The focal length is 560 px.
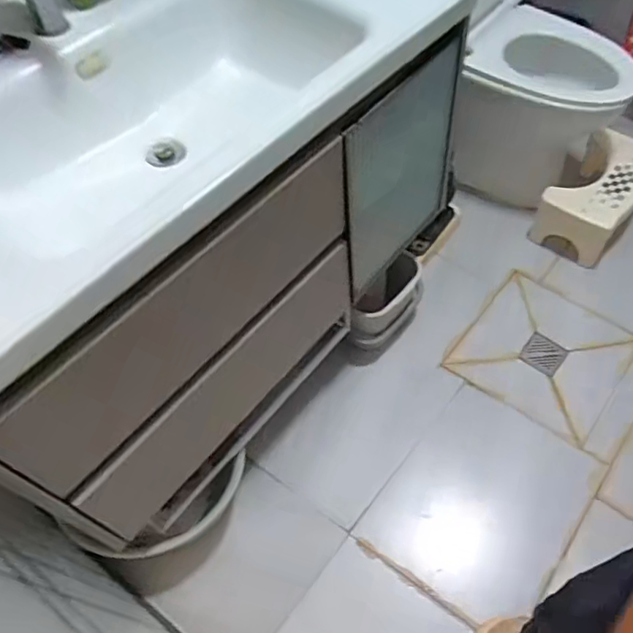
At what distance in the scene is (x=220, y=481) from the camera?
1220mm

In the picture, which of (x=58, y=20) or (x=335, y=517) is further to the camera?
(x=335, y=517)

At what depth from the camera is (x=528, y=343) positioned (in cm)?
147.3

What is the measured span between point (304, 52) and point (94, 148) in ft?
1.30

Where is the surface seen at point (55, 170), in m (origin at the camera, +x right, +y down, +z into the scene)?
(-0.393, -0.219, 0.942)

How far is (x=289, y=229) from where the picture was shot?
1010 mm

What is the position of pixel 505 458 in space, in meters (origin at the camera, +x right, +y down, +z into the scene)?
(0.451, 0.339, 1.266)

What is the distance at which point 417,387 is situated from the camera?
1382 millimetres

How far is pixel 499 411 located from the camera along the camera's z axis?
1.34 m

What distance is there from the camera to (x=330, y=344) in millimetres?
1334

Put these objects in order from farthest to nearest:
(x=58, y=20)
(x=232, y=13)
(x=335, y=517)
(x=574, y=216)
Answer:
(x=574, y=216) → (x=335, y=517) → (x=232, y=13) → (x=58, y=20)

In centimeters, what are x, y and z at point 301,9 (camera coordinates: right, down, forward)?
(-1.8, -51.5, 100.2)

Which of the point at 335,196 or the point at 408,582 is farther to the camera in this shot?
the point at 408,582

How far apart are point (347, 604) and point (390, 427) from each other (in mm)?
409

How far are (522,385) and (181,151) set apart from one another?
3.141 feet

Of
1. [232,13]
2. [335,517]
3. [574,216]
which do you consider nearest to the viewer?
[232,13]

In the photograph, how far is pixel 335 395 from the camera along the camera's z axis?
134.1 cm

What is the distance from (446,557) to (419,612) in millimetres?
144

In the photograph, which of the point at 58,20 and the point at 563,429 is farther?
the point at 563,429

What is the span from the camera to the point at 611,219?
5.184 ft

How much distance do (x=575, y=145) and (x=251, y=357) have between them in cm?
126.0

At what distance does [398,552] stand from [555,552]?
0.35 m

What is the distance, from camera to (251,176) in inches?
36.95
